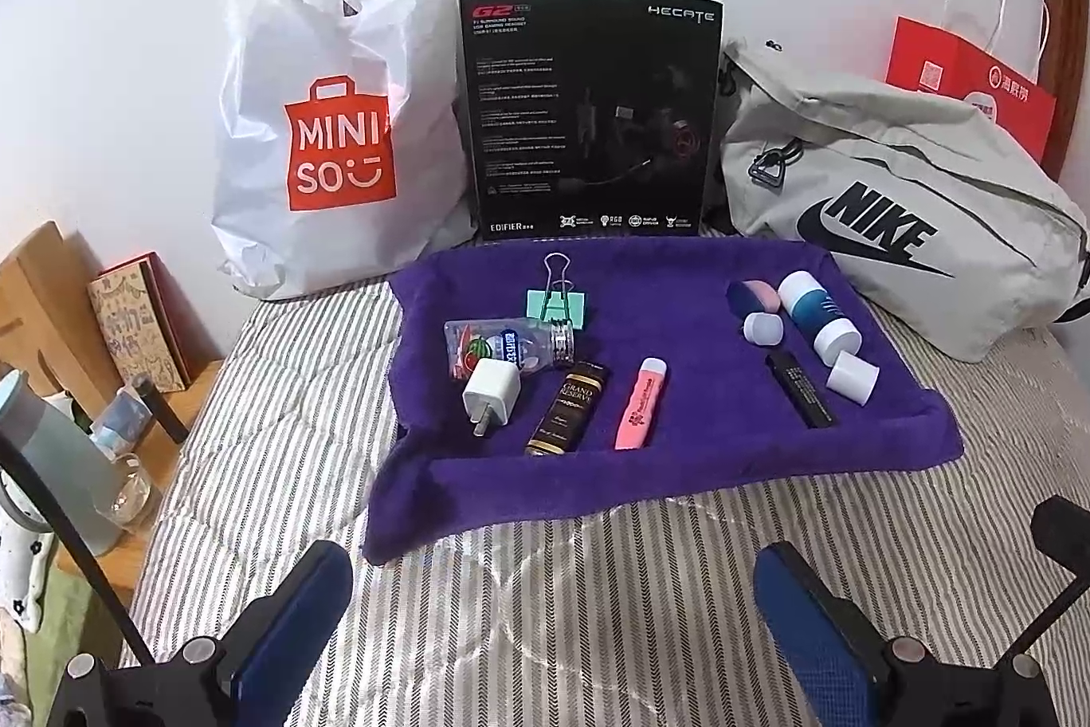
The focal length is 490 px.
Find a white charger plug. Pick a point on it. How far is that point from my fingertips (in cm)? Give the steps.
Where the fingertips would meet: pixel (553, 532), depth: about 13.1 cm
White charger plug: pixel (490, 395), depth: about 27.7 cm
Ahead = object depth - fingertip depth = 27.7 - 13.1 = 14.6 cm
Right of the fingertips: about -3.6 cm
Down from the fingertips: about -4.0 cm
Total distance = sqrt(ahead^2 + right^2 + down^2) = sqrt(14.6^2 + (-3.6)^2 + (-4.0)^2) = 15.6 cm
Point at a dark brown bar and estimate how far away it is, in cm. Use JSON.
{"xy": [568, 406], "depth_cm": 29.0}
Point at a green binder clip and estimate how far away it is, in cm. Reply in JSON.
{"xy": [558, 302], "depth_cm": 34.4}
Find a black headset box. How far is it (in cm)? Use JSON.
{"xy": [594, 116], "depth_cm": 35.7}
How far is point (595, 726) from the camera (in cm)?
18.4
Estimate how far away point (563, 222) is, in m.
0.433
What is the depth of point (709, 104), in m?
0.347
